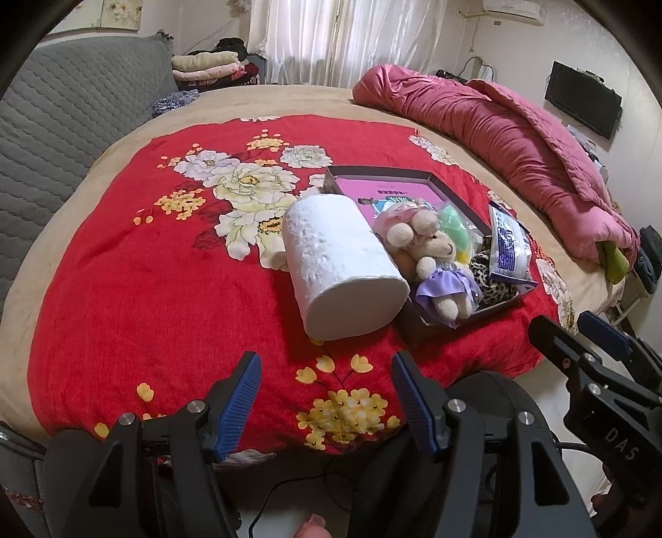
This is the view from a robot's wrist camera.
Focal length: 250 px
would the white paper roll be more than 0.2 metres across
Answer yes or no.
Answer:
No.
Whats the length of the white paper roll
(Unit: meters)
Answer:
About 0.144 metres, I think.
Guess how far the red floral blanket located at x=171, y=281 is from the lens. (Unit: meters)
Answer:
The red floral blanket sits about 0.245 metres away.
